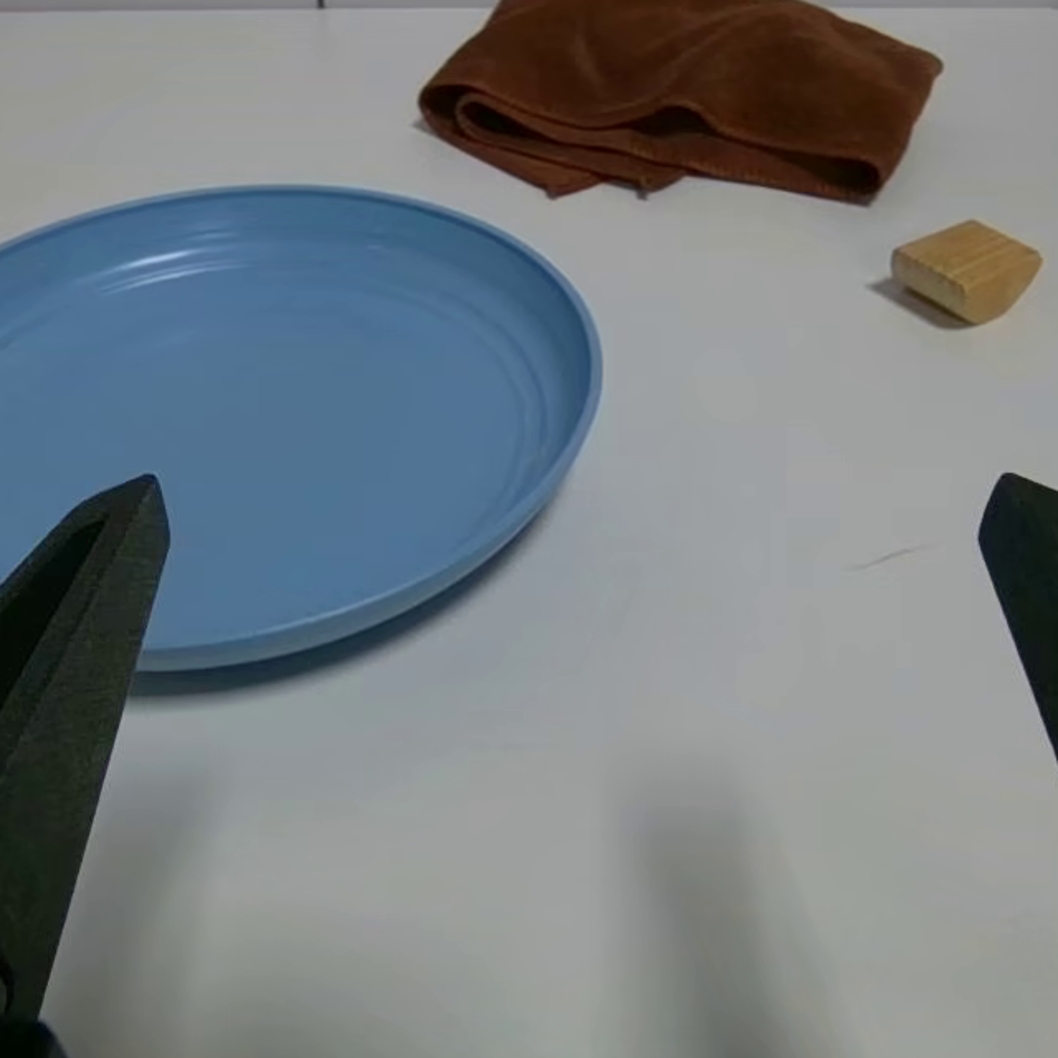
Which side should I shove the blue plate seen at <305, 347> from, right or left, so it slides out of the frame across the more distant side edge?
Left
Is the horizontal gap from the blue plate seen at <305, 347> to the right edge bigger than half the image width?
Yes
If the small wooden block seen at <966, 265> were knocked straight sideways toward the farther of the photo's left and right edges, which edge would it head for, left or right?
Left
